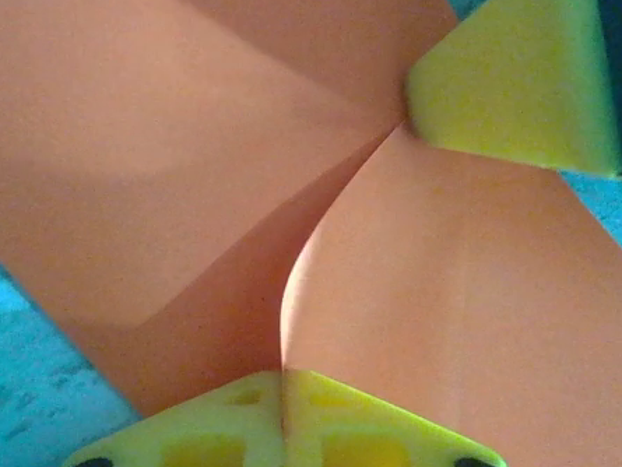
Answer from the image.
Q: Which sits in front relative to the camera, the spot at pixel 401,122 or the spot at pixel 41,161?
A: the spot at pixel 41,161
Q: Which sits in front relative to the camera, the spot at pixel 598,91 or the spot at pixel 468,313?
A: the spot at pixel 598,91
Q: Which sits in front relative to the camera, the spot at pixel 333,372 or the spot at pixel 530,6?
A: the spot at pixel 530,6
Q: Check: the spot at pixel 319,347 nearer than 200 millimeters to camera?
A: yes
